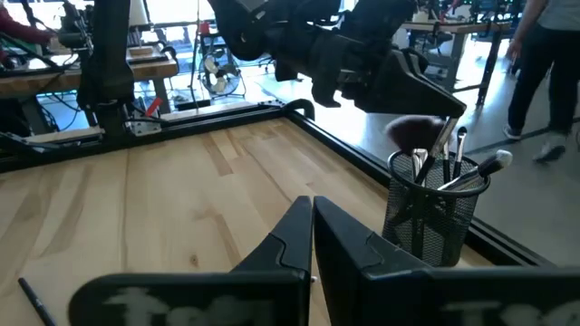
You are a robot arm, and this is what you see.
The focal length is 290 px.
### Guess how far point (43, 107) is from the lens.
approx. 57.0in

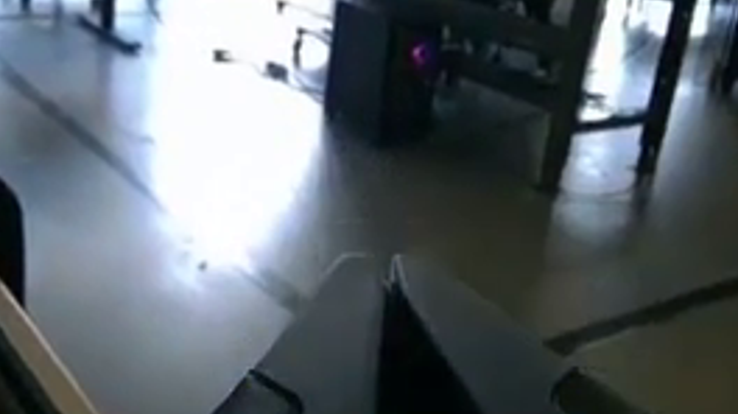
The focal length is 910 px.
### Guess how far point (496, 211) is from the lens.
approx. 117.5in

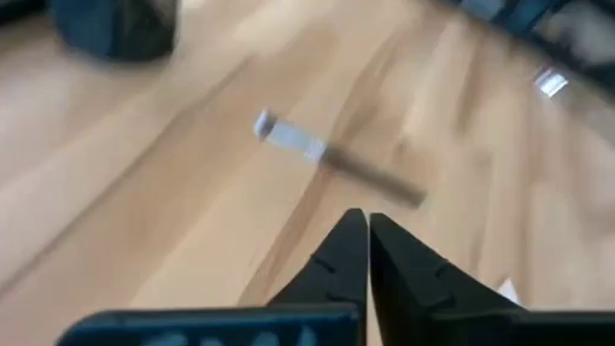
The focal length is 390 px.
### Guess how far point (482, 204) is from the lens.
approx. 12.2in

